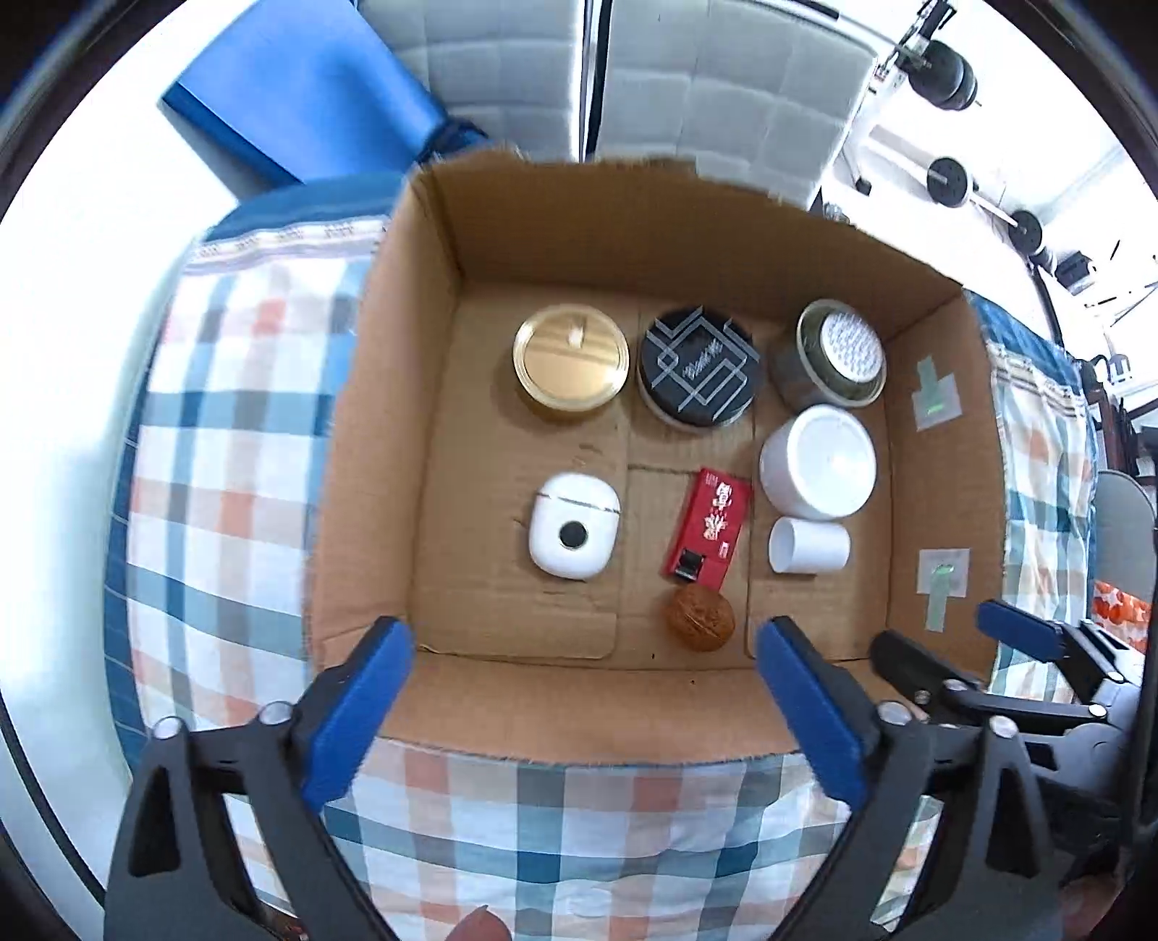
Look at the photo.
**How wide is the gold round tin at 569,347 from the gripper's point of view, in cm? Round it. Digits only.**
6

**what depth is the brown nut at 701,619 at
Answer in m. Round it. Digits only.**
0.22

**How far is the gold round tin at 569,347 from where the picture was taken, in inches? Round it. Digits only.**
9

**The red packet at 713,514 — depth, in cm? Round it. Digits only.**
25

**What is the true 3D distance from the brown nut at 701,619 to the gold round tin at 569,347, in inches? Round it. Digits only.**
6

